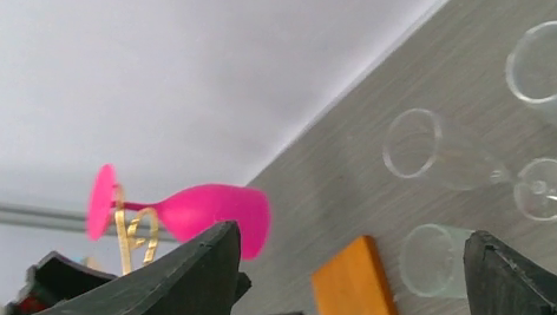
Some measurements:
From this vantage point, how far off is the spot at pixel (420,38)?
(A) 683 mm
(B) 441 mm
(A) 683 mm
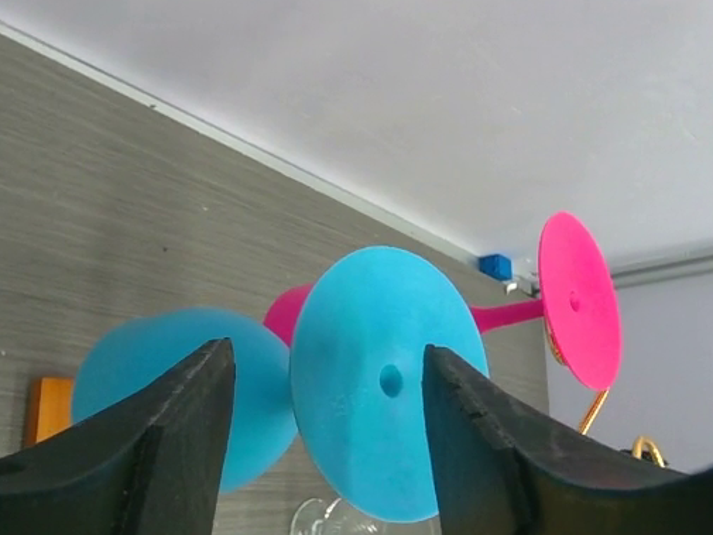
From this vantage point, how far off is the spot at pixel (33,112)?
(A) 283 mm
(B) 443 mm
(B) 443 mm
